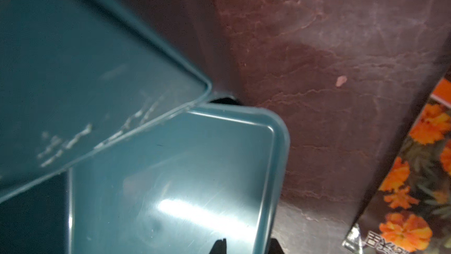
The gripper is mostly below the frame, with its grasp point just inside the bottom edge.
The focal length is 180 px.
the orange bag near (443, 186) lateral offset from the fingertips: Right 12.1 cm.
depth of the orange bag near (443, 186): 10.6 cm.
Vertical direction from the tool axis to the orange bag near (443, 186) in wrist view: Up.
